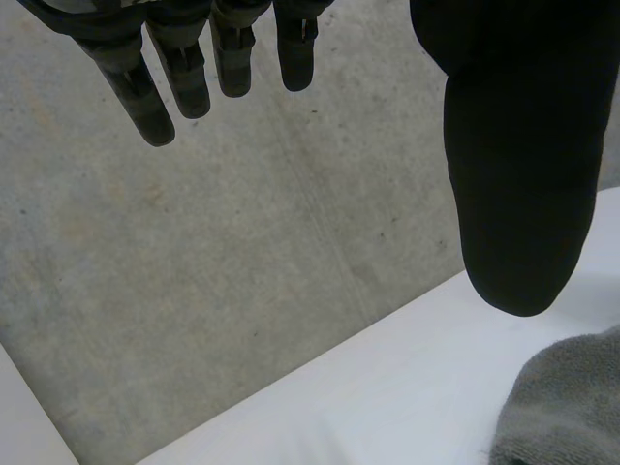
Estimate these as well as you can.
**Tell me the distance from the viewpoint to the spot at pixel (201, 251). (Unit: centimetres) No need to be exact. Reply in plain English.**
The spot at pixel (201, 251) has a depth from the camera of 68 cm.

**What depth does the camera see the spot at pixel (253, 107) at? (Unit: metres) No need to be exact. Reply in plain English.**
From the viewpoint of this photo, the spot at pixel (253, 107) is 0.69 m away.

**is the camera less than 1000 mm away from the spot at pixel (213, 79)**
Yes.

